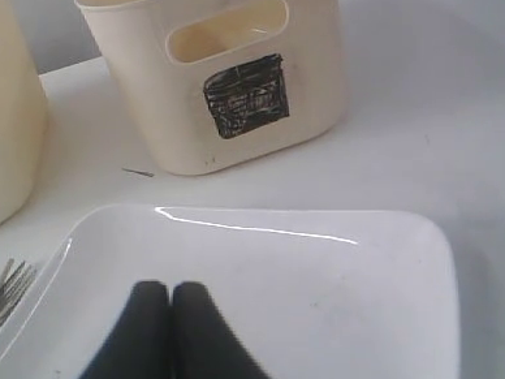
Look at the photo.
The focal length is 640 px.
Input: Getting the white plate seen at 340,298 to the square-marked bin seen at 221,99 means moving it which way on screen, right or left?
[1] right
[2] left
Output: [2]
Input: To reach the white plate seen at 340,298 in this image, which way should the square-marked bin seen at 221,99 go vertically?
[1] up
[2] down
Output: [2]
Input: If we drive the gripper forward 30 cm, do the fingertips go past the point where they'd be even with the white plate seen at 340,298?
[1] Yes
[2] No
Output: [1]
